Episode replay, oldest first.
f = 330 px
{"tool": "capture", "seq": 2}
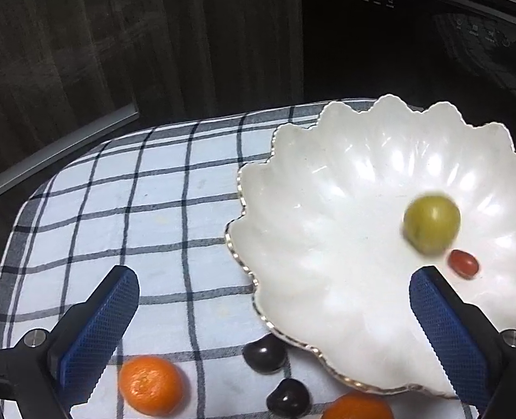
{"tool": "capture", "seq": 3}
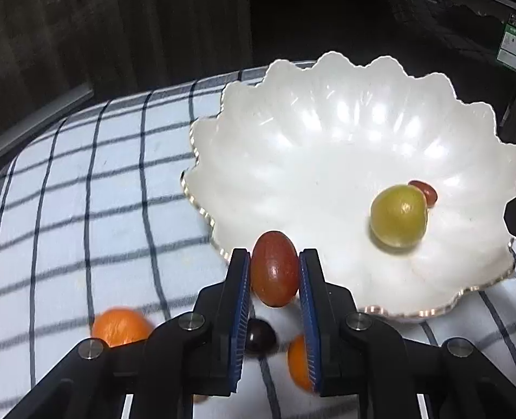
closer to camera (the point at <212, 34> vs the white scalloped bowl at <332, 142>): white scalloped bowl at <332, 142>
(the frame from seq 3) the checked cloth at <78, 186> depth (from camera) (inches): 12.4
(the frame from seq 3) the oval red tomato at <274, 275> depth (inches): 4.5
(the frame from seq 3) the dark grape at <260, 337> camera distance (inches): 8.1
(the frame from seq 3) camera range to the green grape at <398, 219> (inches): 8.7
